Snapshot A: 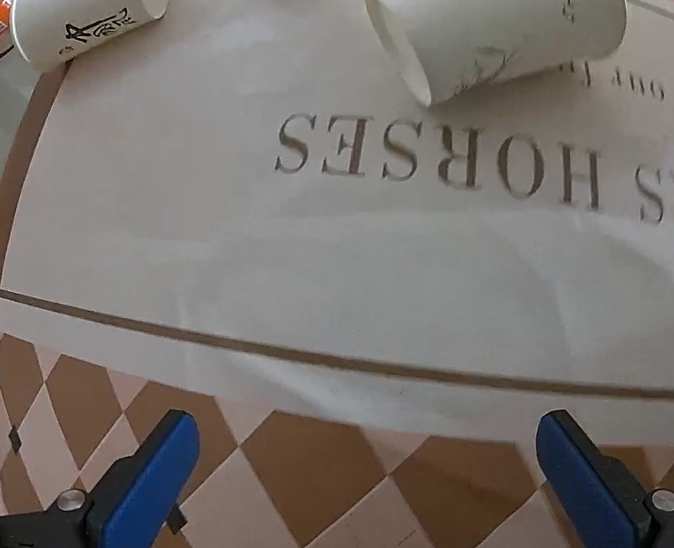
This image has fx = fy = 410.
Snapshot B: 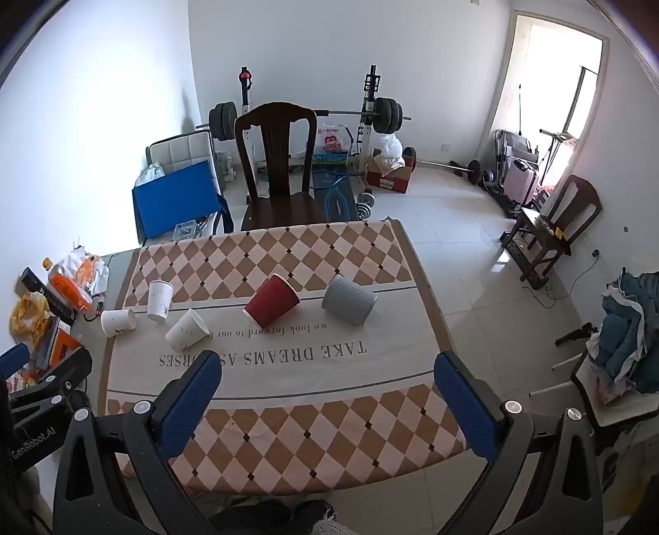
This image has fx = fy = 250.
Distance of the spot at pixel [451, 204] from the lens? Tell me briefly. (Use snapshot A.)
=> Roughly 15.9 cm from the viewpoint.
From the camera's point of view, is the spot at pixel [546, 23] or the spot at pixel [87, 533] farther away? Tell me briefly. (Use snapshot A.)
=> My answer is the spot at pixel [546, 23].
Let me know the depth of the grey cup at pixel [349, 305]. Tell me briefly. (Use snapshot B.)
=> It's about 53.7 cm away.
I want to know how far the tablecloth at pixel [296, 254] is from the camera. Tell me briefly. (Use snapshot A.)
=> It's roughly 16.6 cm from the lens.
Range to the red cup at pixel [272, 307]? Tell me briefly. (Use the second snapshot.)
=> It's roughly 53.3 cm from the lens.
